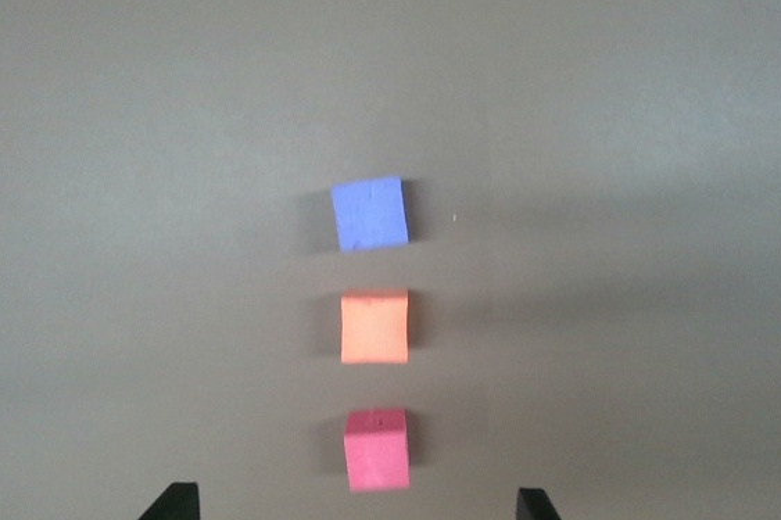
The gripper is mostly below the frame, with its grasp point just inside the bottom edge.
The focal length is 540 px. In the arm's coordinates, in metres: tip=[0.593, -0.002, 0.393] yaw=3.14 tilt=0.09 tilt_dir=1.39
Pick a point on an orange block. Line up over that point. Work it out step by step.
Orange block: pixel (373, 327)
Spot straight below the gripper: (387, 317)
Error right in the image ≈ -0.013 m
Error up in the image ≈ -0.010 m
Image right, in the arm's axes = (cos(yaw), sin(yaw)) = (cos(3.14), sin(3.14)) = (-1.000, 0.002)
Image up, in the arm's axes = (-sin(yaw), cos(yaw)) = (-0.002, -1.000)
Move = error right × image right + error up × image up = -0.013 × (-1.000, 0.002) + (-0.010) × (-0.002, -1.000) = (0.013, 0.010) m
New position = tip + move = (0.593, -0.002) + (0.013, 0.010) = (0.606, 0.008) m
Distance to move = √(0.013² + 0.010²) = 0.016 m
Already lined up (within 0.02 m)? 0.016 < 0.02, so yes
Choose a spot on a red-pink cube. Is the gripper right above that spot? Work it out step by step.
Red-pink cube: pixel (376, 451)
Spot straight below the gripper: (387, 317)
Error right in the image ≈ -0.014 m
Error up in the image ≈ -0.132 m
Image right, in the arm's axes = (cos(yaw), sin(yaw)) = (cos(3.14), sin(3.14)) = (-1.000, 0.002)
Image up, in the arm's axes = (-sin(yaw), cos(yaw)) = (-0.002, -1.000)
Move = error right × image right + error up × image up = -0.014 × (-1.000, 0.002) + (-0.132) × (-0.002, -1.000) = (0.014, 0.132) m
New position = tip + move = (0.593, -0.002) + (0.014, 0.132) = (0.607, 0.130) m
Distance to move = √(0.014² + 0.132²) = 0.133 m
Lined up (within 0.02 m)? 0.133 ≥ 0.02, so no
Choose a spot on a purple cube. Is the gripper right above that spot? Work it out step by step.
Purple cube: pixel (368, 212)
Spot straight below the gripper: (387, 317)
Error right in the image ≈ -0.014 m
Error up in the image ≈ 0.095 m
Image right, in the arm's axes = (cos(yaw), sin(yaw)) = (cos(3.14), sin(3.14)) = (-1.000, 0.002)
Image up, in the arm's axes = (-sin(yaw), cos(yaw)) = (-0.002, -1.000)
Move = error right × image right + error up × image up = -0.014 × (-1.000, 0.002) + 0.095 × (-0.002, -1.000) = (0.014, -0.095) m
New position = tip + move = (0.593, -0.002) + (0.014, -0.095) = (0.607, -0.097) m
Distance to move = √(0.014² + (-0.095)²) = 0.096 m
Lined up (within 0.02 m)? 0.096 ≥ 0.02, so no
